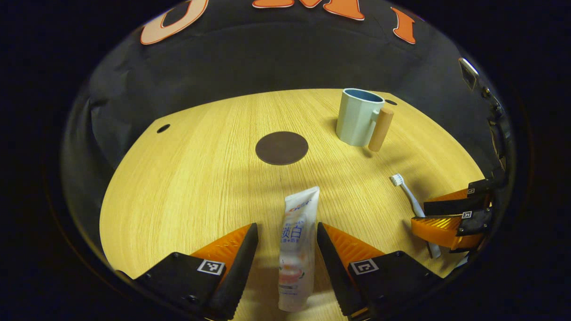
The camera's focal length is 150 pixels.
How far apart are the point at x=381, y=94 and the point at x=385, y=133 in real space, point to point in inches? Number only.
19.0
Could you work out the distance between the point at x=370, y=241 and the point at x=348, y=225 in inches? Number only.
1.4
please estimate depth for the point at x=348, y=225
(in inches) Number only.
5.4
